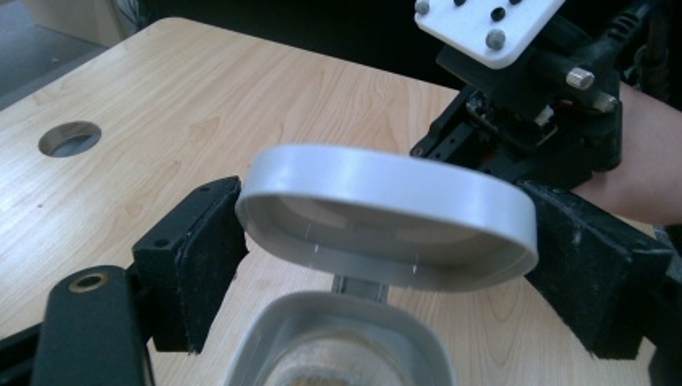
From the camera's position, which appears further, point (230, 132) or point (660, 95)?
point (230, 132)

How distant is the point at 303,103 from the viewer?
1.233ft

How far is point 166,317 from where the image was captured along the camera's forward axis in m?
0.070

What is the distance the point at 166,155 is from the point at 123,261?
0.352 ft

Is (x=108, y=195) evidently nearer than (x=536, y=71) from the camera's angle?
No

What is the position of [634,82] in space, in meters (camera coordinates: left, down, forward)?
(-0.146, -0.055, 0.173)

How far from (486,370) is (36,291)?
0.290m

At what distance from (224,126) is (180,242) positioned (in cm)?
29.4

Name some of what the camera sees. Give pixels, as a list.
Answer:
- grey lid (386, 213)

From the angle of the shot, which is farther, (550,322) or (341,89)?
(341,89)

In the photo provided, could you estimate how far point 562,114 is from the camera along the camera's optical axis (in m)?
0.138

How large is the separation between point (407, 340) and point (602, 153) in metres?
0.105

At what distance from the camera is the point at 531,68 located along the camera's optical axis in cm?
12.1

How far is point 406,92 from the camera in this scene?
40.6 cm

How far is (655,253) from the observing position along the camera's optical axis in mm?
62

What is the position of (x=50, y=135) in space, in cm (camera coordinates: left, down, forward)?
(26.9, -5.3, 32.1)

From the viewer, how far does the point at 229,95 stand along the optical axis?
1.225 feet

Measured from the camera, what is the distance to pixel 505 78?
0.405 feet
